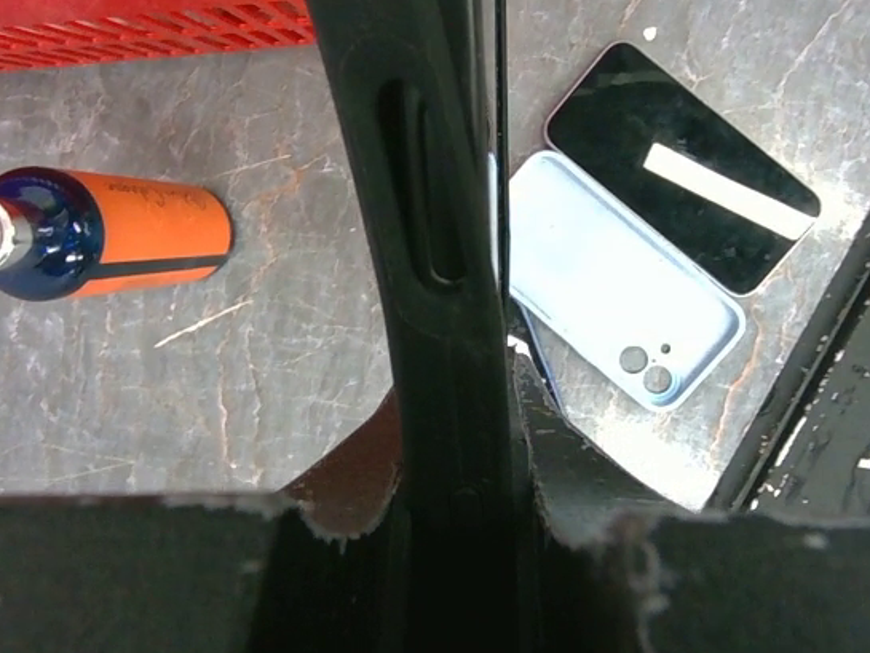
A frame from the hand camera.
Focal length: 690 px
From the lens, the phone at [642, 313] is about 39 cm away.
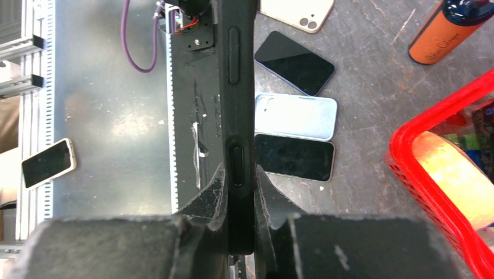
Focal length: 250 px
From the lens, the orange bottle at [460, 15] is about 28 cm away.
